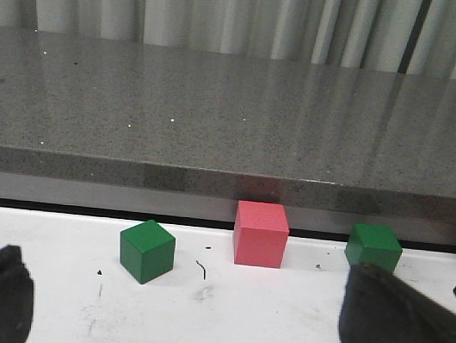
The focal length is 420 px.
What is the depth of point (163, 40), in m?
1.08
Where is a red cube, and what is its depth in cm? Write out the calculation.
Pixel: (261, 233)
Edges: (258, 266), (264, 202)
Size in pixels = √((264 - 258)² + (266 - 202)²) = 64 px
True size ≈ 8.2 cm
Depth = focal length · true size / size in pixels = 420 · 8.2 / 64 = 53.8 cm
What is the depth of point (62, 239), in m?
0.55
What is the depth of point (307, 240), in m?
0.60
